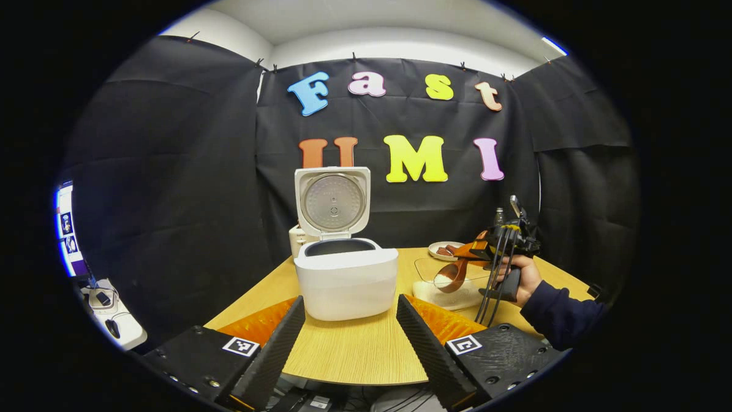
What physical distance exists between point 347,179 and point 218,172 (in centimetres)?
62.3

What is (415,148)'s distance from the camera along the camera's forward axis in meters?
0.965

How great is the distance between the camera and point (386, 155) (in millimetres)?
973

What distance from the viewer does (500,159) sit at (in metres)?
0.897

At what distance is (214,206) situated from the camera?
0.669 m

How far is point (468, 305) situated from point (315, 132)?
3.544ft

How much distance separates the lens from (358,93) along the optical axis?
94.9 centimetres

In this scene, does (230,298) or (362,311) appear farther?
(230,298)

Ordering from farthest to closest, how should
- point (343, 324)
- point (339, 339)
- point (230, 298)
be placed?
point (230, 298), point (343, 324), point (339, 339)

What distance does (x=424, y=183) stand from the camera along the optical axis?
97.1 centimetres

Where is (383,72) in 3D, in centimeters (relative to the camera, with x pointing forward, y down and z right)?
(93.3, -94.0, 11.8)

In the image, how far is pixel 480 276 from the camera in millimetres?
532

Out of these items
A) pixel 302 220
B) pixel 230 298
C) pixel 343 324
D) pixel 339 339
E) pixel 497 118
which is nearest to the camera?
pixel 339 339

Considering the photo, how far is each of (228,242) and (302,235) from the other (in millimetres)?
414

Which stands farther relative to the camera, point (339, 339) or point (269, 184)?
point (269, 184)

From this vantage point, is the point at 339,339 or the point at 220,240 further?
the point at 220,240

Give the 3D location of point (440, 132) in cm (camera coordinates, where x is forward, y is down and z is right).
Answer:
(94.7, -46.0, 40.8)

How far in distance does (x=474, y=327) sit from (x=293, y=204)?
991mm

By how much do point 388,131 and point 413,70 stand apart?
55.4cm

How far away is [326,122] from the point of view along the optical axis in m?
0.967

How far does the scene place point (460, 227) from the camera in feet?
3.193

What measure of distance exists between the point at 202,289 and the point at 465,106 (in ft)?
5.573

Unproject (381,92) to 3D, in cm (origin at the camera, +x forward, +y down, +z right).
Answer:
(94.4, -74.2, 9.6)
